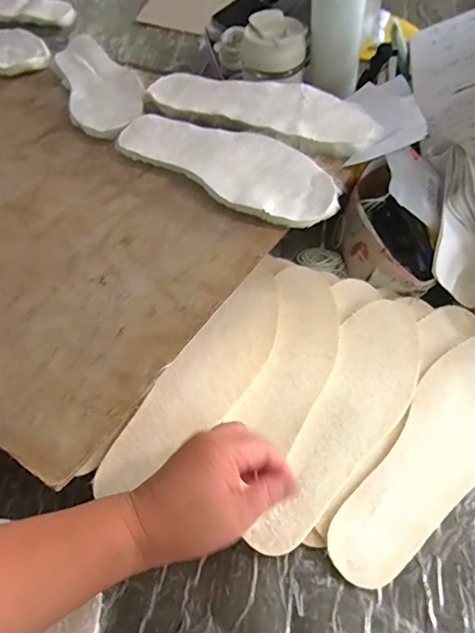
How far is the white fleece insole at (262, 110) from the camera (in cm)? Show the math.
Opposite edges: (158, 78), (378, 136)
True span ≈ 26.1 cm
Apparent span = √((378 - 158)² + (136 - 78)²) = 228 px
Focal length ≈ 480 px
Depth = focal length × true span / apparent span = 480 × 26.1 / 228 = 54.9 cm
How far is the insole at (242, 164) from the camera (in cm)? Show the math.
Opposite edges: (121, 130), (339, 205)
True span ≈ 24.3 cm
Apparent span = √((339 - 121)² + (205 - 130)²) = 231 px
Depth = focal length × true span / apparent span = 480 × 24.3 / 231 = 50.5 cm
